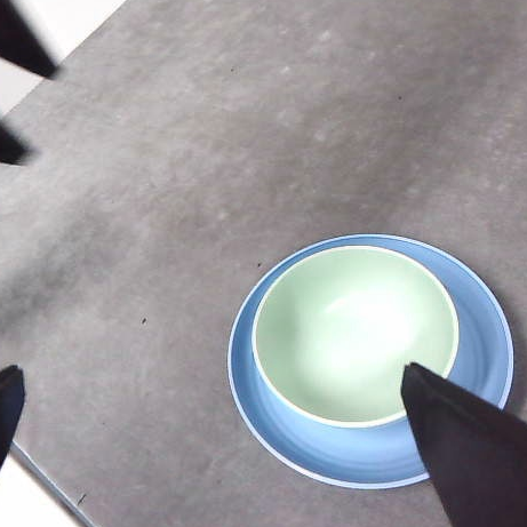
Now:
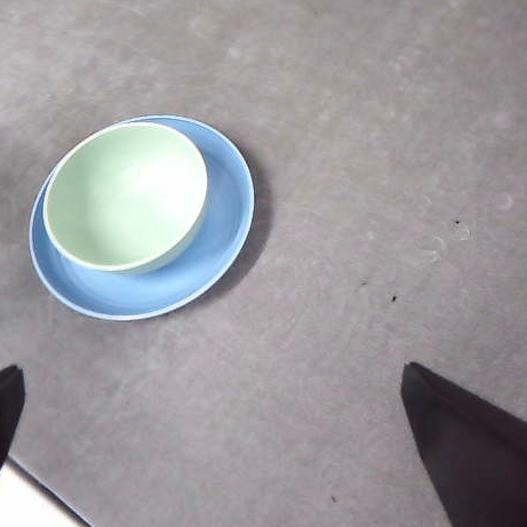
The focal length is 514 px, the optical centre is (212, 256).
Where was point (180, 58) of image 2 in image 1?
[266, 145]
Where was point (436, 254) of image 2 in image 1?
out of view
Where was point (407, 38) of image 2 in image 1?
[495, 111]
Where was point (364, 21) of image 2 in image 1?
[448, 99]
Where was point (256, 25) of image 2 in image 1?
[339, 111]
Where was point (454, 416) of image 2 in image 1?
on the gripper
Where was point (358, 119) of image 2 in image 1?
[450, 190]
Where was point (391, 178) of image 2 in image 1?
[492, 247]
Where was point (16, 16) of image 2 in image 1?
[120, 120]
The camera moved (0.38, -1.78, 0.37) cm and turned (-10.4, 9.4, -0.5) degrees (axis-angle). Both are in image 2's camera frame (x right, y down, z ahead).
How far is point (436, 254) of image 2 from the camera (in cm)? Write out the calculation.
In image 1: out of view, so can't triangulate
Depth by eye: about 39.7 cm
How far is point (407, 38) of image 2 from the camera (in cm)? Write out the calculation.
In image 1: (495, 111)
Lens distortion: small
Without the rotation = (495, 111) rotated by (10.4, -9.4, 0.5) degrees = (410, 21)
Parallax in y = 21 - 38 = -17 px
Pixels from centre = 21 - 256 = -235 px
Depth = (focal length * move down - pixels from centre * move ahead) / parallax = (514 * (-1.78) - (-235) * 0.37) / (-17) = (-914.92 - (-86.95)) / (-17) = -827.97 / (-17) = 48.7 cm
